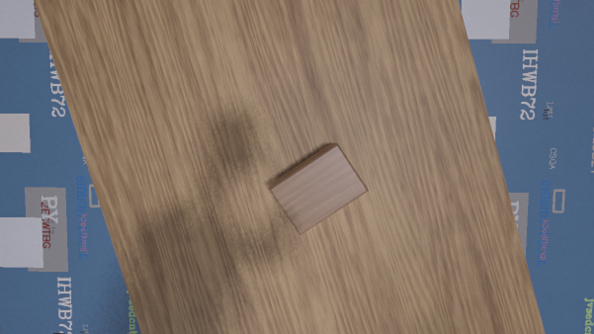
I'd like the distance from the camera to the block at <317, 188>. No need to be exact.

approx. 290 millimetres

Tell me the distance between the point at <171, 249> and the block at <317, 188>. No need to be exact.

approx. 154 millimetres

i need the depth for the point at <171, 249>
No need to be exact.

approx. 360 millimetres

how far between the point at <126, 282> and the point at <569, 239>
No need to be exact.

approx. 387 millimetres

